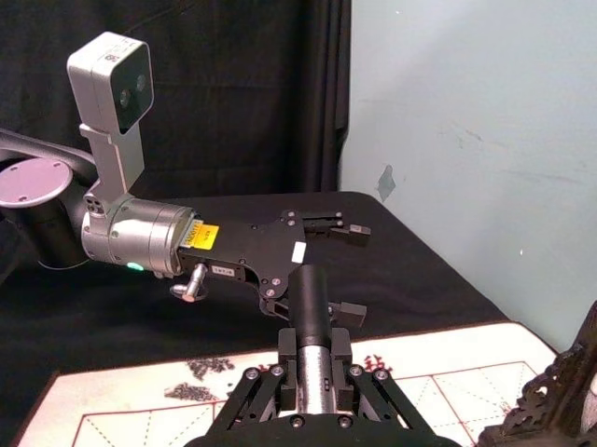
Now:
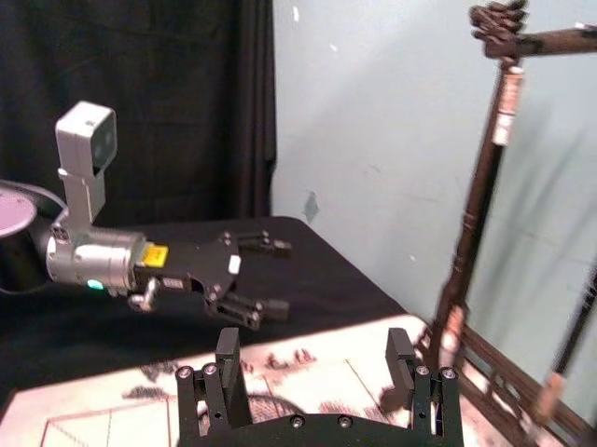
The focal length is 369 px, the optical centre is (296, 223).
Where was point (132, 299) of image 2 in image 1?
[175, 288]
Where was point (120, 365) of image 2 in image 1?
[167, 356]
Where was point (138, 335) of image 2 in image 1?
[188, 321]
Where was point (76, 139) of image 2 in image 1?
[93, 78]
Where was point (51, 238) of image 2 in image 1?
[86, 210]
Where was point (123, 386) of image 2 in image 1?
[167, 382]
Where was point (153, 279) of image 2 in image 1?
[199, 266]
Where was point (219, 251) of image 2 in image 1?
[281, 235]
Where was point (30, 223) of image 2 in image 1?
[63, 191]
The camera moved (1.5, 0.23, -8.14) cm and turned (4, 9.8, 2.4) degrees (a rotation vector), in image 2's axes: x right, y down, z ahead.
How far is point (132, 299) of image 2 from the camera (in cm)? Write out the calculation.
Same point in image 1: (175, 288)
Lens distortion: small
Without the rotation = (175, 288) rotated by (-4, -9.8, -2.4) degrees = (101, 328)
Disparity in x = 101 - 132 = -31 px
Pixels from centre = 101 - 296 = -195 px
Depth = (focal length × move right - pixels from centre × move ahead) / disparity = (369 × 1.5 - (-195) × (-8.14)) / (-31) = (553.5 - 1587.3) / (-31) = -1033.8 / (-31) = 33.3 cm
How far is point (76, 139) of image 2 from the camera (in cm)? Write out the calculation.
Same point in image 1: (93, 78)
Lens distortion: small
Without the rotation = (93, 78) rotated by (-4, -9.8, -2.4) degrees = (2, 102)
Disparity in x = 2 - 76 = -74 px
Pixels from centre = 2 - 296 = -294 px
Depth = (focal length × move right - pixels from centre × move ahead) / disparity = (369 × 1.5 - (-294) × (-8.14)) / (-74) = (553.5 - 2393.16) / (-74) = -1839.66 / (-74) = 24.9 cm
